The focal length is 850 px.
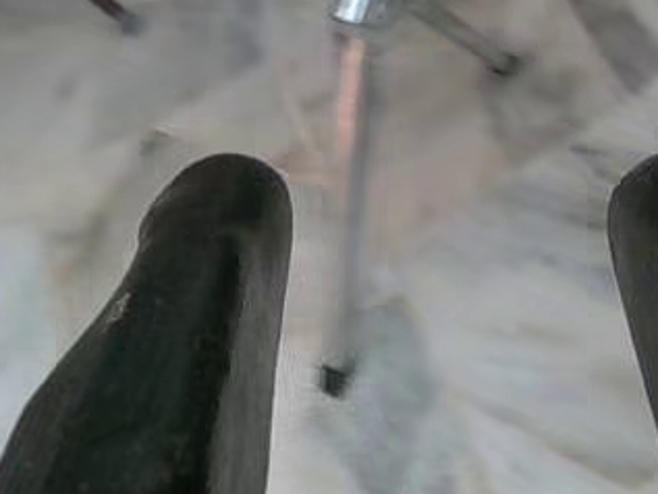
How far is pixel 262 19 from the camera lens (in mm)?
1043

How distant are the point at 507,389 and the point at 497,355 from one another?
32 mm

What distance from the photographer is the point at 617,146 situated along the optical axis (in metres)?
0.842

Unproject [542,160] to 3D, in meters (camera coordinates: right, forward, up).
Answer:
(0.221, 0.857, 0.089)

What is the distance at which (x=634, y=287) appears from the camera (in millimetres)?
97

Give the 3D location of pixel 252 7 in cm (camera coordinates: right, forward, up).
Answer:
(-9.7, 105.7, 30.4)

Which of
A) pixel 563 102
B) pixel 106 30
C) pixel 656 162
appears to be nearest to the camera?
pixel 656 162

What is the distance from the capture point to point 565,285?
2.612ft

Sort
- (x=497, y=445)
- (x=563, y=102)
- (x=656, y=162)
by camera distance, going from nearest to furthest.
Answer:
(x=656, y=162)
(x=497, y=445)
(x=563, y=102)

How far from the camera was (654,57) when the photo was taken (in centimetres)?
87.4

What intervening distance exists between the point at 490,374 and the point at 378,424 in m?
0.111

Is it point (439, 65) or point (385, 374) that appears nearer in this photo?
point (385, 374)

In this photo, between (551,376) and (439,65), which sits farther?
(439,65)

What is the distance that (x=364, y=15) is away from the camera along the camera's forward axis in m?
0.589

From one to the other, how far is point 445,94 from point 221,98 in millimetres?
268

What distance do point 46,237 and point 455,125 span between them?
471 millimetres

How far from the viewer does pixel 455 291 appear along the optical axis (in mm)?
820

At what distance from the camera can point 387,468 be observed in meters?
0.765

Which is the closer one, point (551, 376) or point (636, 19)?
point (551, 376)

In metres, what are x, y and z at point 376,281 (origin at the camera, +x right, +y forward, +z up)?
(0.048, 0.847, -0.033)

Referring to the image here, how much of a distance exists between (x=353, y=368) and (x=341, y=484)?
0.104 meters

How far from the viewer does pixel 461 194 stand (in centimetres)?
86.4

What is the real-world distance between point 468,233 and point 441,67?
0.699 feet
